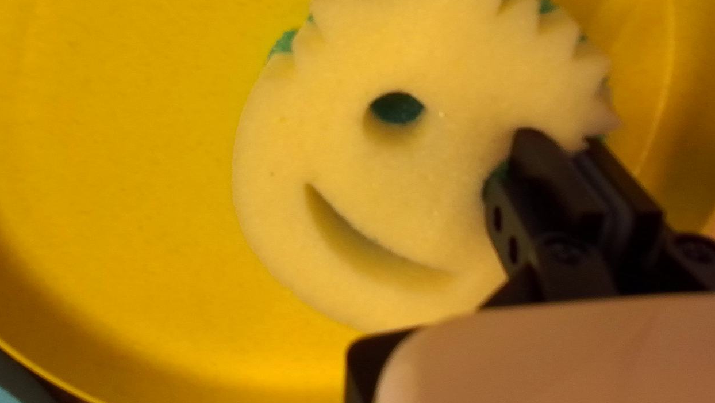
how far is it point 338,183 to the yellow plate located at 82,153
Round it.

9 cm

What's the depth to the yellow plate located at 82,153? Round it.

19 cm

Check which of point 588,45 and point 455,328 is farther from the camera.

Point 588,45

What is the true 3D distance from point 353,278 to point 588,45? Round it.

8 cm

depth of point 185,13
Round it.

17 cm

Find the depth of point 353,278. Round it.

17 cm

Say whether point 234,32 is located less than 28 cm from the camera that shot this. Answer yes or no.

Yes

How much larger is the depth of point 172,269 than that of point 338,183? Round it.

6 cm

